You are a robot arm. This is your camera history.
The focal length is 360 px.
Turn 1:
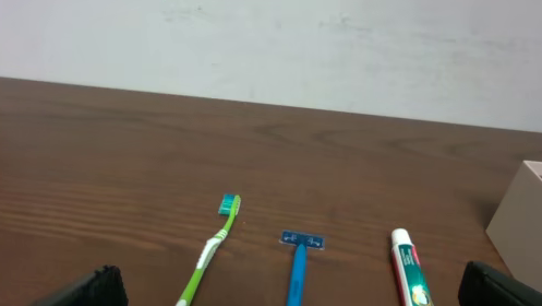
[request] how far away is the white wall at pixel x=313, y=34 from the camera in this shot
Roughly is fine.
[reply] Around 557 mm.
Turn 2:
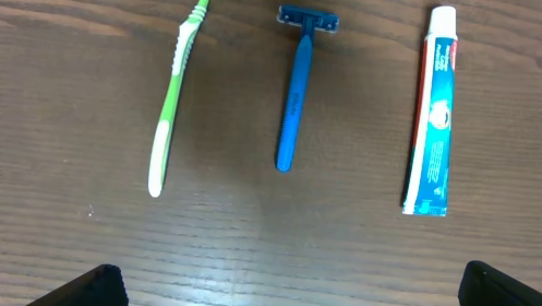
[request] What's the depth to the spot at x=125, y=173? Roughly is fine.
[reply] Around 240 mm.
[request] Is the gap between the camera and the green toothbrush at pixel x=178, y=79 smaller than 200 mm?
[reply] No.
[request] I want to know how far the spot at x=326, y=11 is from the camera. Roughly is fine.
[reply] Around 254 mm.
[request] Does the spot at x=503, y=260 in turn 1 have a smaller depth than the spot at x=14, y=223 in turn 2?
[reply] No.
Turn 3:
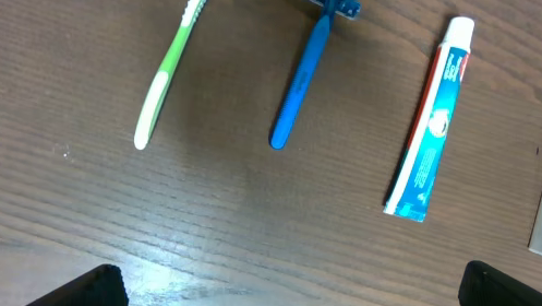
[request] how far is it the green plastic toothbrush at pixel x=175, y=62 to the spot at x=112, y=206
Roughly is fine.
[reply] Around 98 mm.
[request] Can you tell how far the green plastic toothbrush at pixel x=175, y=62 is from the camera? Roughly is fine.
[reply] Around 222 mm.
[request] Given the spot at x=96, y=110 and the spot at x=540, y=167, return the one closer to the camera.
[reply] The spot at x=96, y=110.
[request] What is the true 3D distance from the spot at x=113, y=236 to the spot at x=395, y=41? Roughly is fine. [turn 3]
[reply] Around 232 mm.
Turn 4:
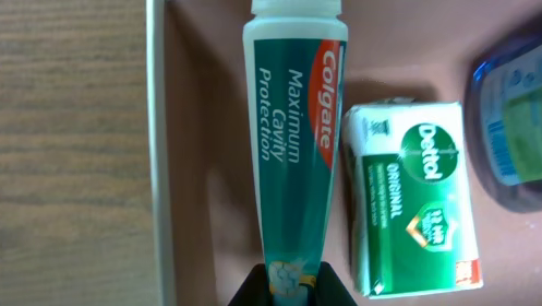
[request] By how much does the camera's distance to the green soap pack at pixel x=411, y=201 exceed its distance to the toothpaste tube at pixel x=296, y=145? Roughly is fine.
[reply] Around 81 mm.
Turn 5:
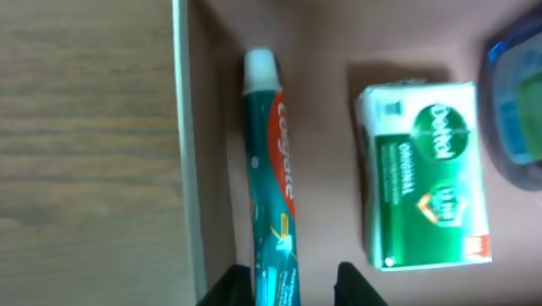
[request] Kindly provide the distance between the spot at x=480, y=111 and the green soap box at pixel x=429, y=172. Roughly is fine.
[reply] Around 61 mm.
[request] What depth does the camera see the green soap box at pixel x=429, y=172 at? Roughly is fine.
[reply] Around 158 mm.
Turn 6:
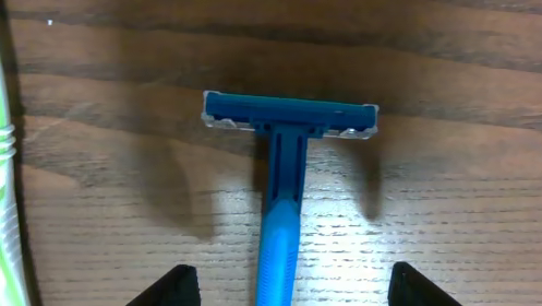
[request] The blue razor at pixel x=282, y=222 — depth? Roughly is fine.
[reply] Around 87 mm.
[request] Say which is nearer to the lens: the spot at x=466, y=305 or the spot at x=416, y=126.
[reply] The spot at x=416, y=126.
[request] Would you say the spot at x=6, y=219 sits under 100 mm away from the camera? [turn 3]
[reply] No.
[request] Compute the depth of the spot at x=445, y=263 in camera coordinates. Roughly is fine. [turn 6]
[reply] Around 112 mm.
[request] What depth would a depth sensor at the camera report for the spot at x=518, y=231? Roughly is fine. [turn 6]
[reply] Around 107 mm.
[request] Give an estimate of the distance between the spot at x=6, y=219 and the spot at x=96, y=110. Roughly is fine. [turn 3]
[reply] Around 84 mm.
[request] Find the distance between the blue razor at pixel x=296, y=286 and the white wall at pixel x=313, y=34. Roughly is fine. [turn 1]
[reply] Around 406 mm.
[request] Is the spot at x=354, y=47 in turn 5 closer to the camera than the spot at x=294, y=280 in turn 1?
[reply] Yes.
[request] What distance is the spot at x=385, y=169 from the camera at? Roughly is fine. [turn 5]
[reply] Around 159 mm.
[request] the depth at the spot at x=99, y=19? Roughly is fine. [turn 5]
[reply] Around 200 mm.
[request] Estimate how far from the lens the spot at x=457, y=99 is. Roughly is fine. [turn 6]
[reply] Around 92 mm.
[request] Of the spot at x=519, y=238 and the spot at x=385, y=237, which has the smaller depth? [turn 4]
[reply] The spot at x=385, y=237.
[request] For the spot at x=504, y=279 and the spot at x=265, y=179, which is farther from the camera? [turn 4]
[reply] The spot at x=504, y=279.
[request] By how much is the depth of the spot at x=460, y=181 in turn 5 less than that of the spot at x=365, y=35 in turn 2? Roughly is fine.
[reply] 97 mm.
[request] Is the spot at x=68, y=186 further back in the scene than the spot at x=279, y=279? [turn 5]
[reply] Yes.
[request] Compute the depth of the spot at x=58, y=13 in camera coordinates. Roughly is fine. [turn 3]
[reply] Around 222 mm.
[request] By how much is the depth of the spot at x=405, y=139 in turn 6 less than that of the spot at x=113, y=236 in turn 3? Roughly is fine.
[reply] 130 mm.
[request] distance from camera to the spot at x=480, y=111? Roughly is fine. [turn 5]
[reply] Around 188 mm.
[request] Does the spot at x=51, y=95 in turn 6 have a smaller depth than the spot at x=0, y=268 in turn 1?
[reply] Yes.
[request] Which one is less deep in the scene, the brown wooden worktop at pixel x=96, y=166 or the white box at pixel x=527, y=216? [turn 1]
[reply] The white box.
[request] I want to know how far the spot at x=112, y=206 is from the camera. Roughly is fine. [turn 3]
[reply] Around 226 mm.
